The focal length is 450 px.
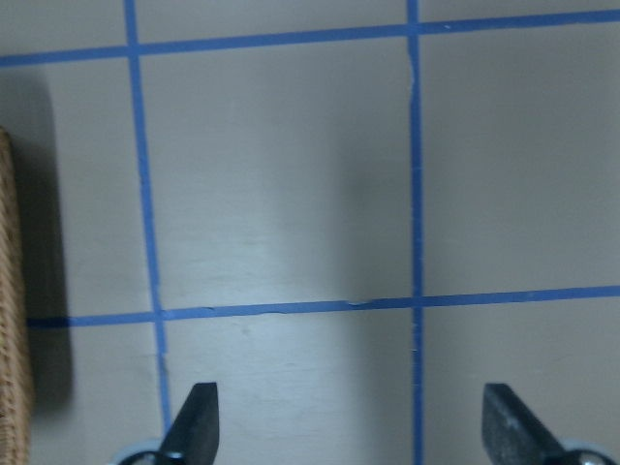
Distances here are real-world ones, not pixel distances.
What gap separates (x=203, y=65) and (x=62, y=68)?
0.12m

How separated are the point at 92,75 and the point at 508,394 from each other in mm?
403

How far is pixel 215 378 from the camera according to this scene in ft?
1.40

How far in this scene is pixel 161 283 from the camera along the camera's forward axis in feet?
1.36

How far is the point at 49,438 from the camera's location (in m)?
0.44

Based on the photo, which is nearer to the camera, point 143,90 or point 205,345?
point 143,90

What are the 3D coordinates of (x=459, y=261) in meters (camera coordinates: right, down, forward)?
(0.133, 0.024, 0.405)

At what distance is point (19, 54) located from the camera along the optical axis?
0.39 meters

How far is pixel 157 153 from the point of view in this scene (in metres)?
0.40

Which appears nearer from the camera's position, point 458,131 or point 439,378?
point 458,131

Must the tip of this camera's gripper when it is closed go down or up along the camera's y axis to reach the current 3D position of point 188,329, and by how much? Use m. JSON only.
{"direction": "down", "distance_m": 0.032}

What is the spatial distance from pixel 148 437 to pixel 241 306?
16.1 cm

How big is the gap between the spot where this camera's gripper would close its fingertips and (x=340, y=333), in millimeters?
259

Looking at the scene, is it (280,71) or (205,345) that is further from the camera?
(205,345)

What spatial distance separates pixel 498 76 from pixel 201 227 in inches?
11.40

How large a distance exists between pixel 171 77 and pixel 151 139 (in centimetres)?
5.6

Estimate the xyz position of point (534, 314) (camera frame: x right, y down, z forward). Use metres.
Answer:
(0.202, 0.073, 0.410)

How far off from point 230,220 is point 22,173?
190mm

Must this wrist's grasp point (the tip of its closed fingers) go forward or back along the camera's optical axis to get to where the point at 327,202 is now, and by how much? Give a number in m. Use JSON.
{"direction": "forward", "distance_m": 0.240}

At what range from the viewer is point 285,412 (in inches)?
16.86

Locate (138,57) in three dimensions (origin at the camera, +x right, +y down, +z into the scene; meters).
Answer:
(-0.151, -0.153, 0.387)

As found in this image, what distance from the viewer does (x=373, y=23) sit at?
37.9 centimetres

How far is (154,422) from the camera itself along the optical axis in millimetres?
432

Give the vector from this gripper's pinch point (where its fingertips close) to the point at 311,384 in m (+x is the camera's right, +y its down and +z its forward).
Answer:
(-0.013, 0.084, 0.264)

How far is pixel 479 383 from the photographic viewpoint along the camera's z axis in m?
0.42
